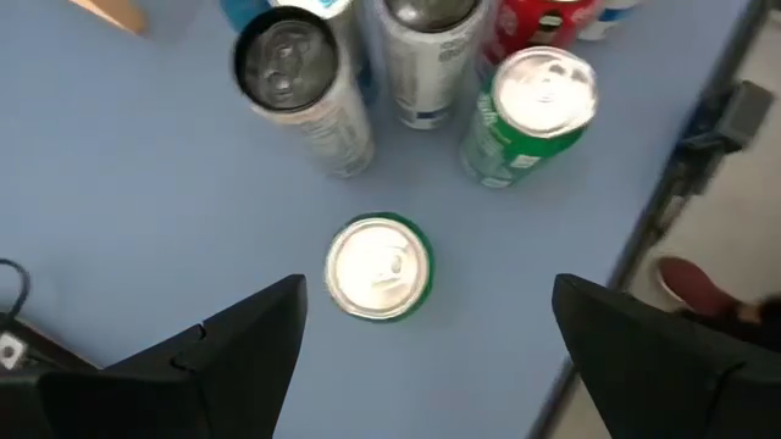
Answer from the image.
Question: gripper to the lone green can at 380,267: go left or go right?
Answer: Left

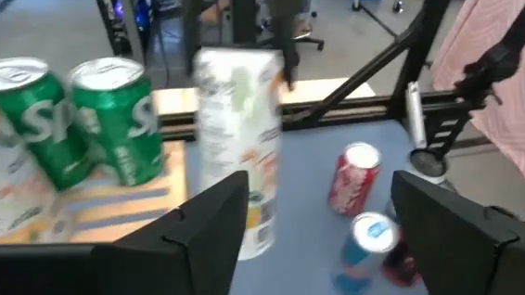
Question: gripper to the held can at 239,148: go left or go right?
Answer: Left

